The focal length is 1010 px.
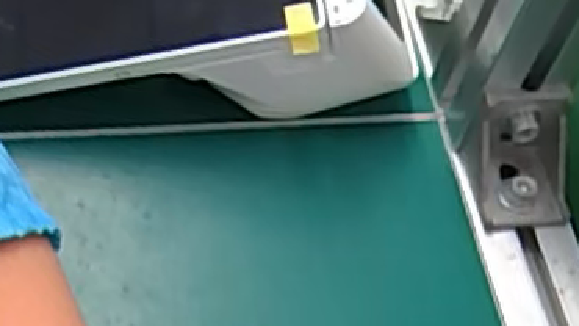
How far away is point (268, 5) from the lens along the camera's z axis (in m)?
0.387

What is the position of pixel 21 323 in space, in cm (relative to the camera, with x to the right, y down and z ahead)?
(-8.0, 4.8, 29.4)

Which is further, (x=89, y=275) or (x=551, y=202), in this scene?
(x=551, y=202)

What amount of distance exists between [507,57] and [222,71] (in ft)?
0.354

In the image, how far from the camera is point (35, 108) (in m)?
0.394

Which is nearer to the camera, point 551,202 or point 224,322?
point 224,322

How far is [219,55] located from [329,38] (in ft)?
0.137

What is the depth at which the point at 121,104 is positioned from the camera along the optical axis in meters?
0.399

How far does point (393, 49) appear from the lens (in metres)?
0.394

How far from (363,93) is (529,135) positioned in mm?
67

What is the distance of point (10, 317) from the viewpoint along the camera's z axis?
0.293m

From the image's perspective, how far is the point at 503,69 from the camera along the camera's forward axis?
39.3cm

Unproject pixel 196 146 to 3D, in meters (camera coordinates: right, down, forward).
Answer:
(-0.039, -0.007, 0.419)

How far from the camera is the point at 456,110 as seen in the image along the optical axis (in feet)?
1.427

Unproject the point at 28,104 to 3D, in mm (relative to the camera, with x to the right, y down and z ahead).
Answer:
(-103, -23, 392)

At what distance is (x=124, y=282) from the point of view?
1.216ft

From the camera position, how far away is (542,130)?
1.370ft

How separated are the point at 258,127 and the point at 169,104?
0.040 m

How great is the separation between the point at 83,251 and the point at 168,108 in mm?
69

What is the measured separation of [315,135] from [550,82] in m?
0.096
